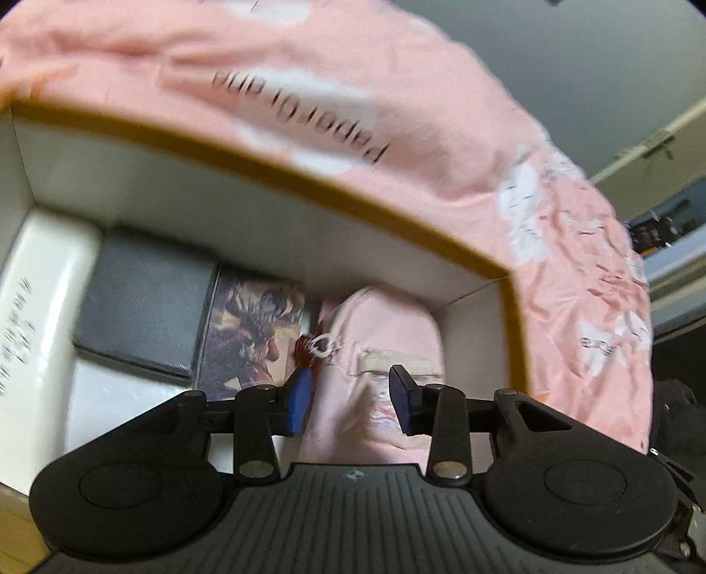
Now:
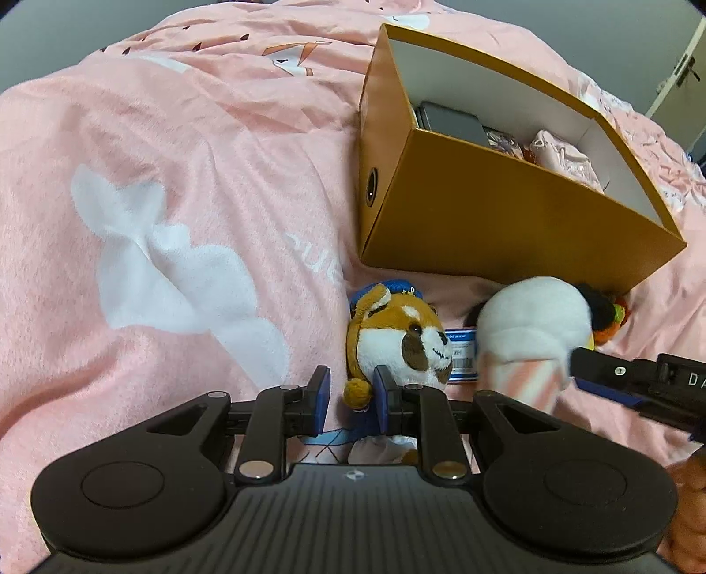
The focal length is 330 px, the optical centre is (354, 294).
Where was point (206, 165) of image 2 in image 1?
out of view
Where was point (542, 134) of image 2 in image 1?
[353, 305]
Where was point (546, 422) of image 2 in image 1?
on the gripper
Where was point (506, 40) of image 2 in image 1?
[412, 63]
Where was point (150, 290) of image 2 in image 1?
out of view
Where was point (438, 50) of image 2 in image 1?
[95, 138]
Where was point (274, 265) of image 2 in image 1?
out of view
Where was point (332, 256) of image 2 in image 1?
out of view
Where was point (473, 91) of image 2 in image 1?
[195, 215]
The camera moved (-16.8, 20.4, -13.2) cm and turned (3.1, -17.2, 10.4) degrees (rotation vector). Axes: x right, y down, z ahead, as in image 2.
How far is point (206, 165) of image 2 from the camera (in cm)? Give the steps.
In image 1: out of view, so can't triangulate
Estimated depth ≈ 18.2 cm
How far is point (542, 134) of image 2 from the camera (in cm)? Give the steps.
In image 1: (353, 305)
Lens distortion: too large to triangulate
Estimated depth ≈ 31.3 cm
